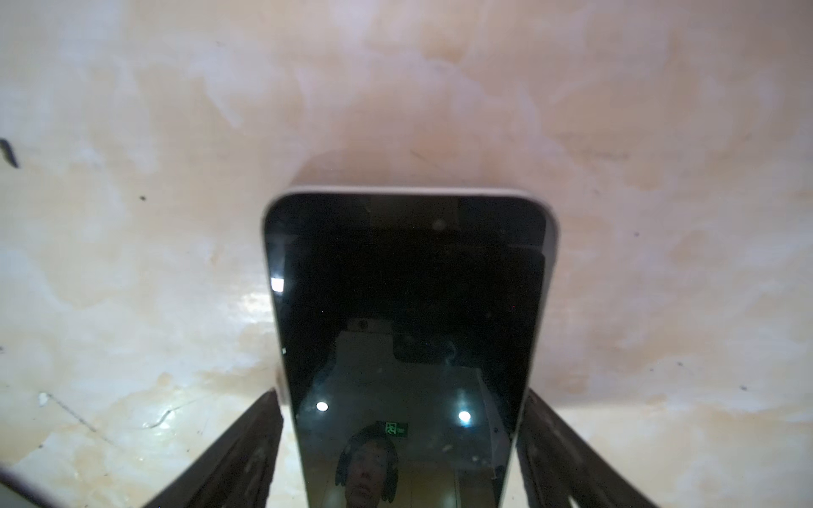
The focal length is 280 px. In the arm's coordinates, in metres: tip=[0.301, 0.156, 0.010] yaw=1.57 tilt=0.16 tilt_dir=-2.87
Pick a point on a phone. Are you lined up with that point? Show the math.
Phone: pixel (405, 285)
Going straight down, the gripper lands at: (398, 406)
Error right in the picture ≈ 0.002 m
Error up in the picture ≈ 0.045 m
Picture right, in the arm's axes = (cos(yaw), sin(yaw)) = (cos(1.57), sin(1.57)) = (0.001, 1.000)
Picture up, in the arm's axes = (-sin(yaw), cos(yaw)) = (-1.000, 0.001)
Move = error right * picture right + error up * picture up = 0.002 * (0.001, 1.000) + 0.045 * (-1.000, 0.001) = (-0.045, 0.002) m
New position = tip + move = (0.301, 0.156) + (-0.045, 0.002) = (0.256, 0.158) m
Distance to move = sqrt((-0.045)^2 + 0.002^2) = 0.045 m
Lined up (within 0.02 m)? 0.045 >= 0.02, so no
